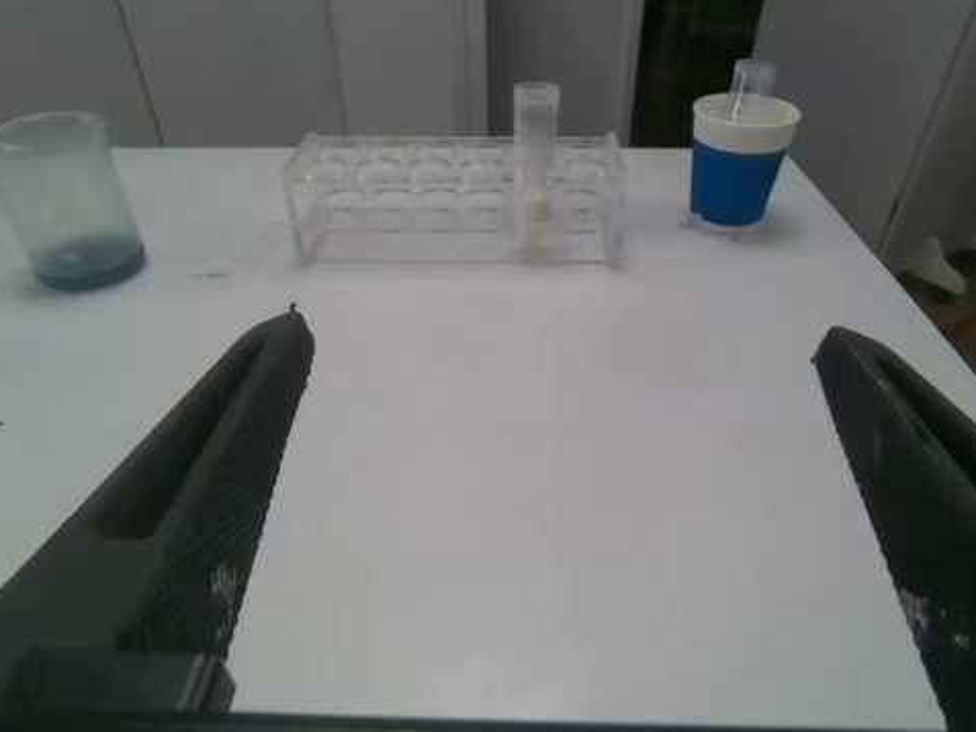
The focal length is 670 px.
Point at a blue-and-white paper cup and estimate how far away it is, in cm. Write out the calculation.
Location: (739, 148)
Edges: (741, 225), (747, 96)
Apparent size = √((747 − 741)² + (225 − 96)²) = 129 px
Real size ≈ 9.7 cm
Distance from the camera = focal length × real size ÷ apparent size = 670 × 9.7 ÷ 129 = 50.4 cm
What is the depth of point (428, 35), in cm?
108.4
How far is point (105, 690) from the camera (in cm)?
6.0
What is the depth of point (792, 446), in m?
0.344
